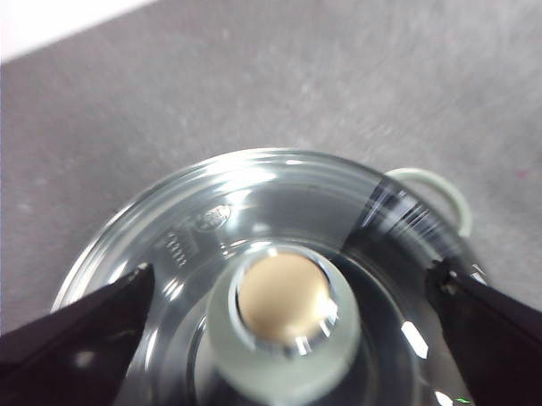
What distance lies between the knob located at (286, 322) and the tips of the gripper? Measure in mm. Around 44 millimeters, I'd say.
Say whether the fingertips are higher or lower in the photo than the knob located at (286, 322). The fingertips are higher in the photo.
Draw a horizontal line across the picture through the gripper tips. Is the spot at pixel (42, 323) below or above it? In the picture, the spot at pixel (42, 323) is below the gripper tips.
